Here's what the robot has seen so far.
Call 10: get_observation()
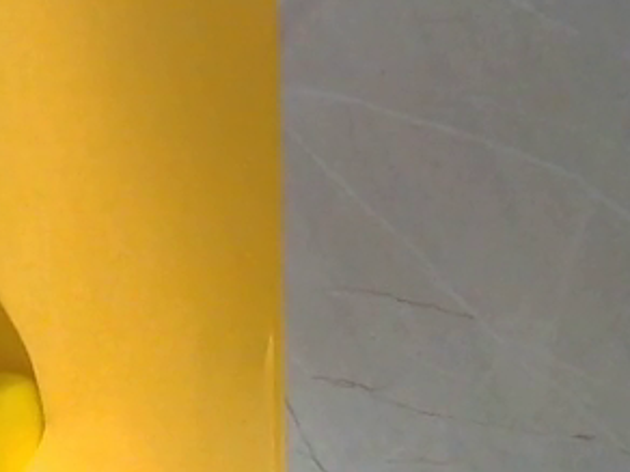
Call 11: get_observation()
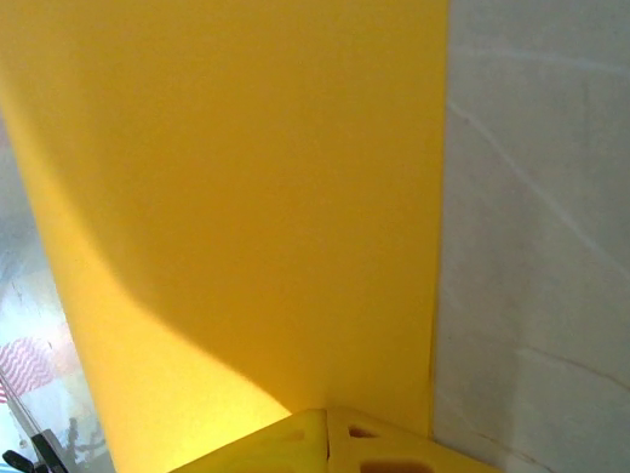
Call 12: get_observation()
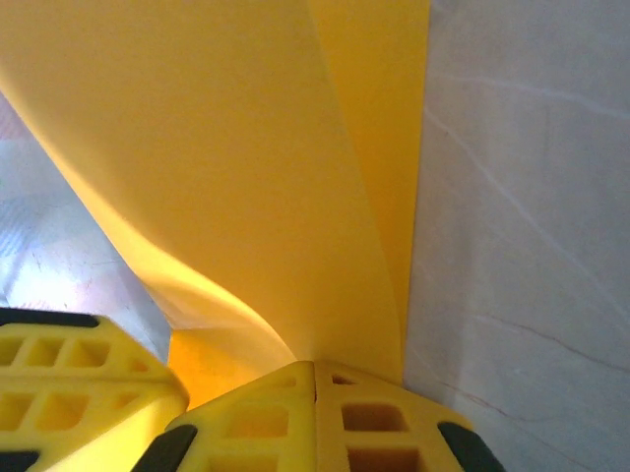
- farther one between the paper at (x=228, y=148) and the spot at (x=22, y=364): The spot at (x=22, y=364)
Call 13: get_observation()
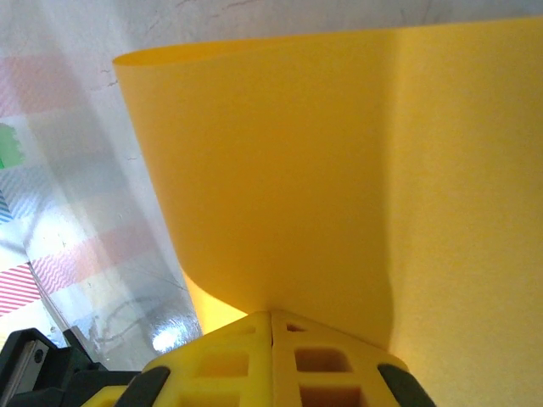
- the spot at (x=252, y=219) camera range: 79 mm
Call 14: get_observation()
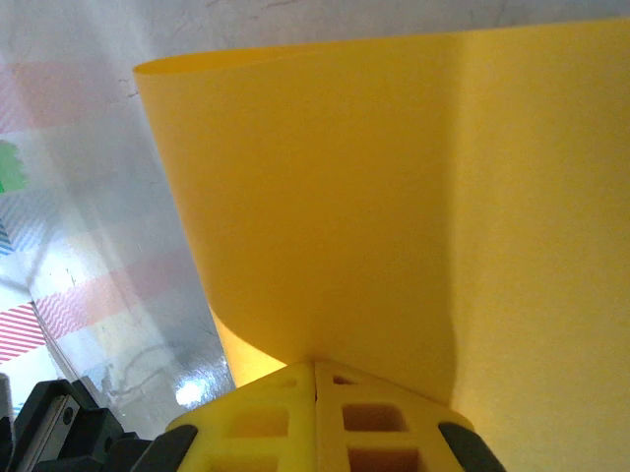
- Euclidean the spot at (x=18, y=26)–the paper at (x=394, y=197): 206 mm
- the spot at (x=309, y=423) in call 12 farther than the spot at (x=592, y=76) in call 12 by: 22 mm
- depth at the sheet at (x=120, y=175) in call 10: 167 mm
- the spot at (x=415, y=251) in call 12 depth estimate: 63 mm
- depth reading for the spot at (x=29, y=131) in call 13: 233 mm
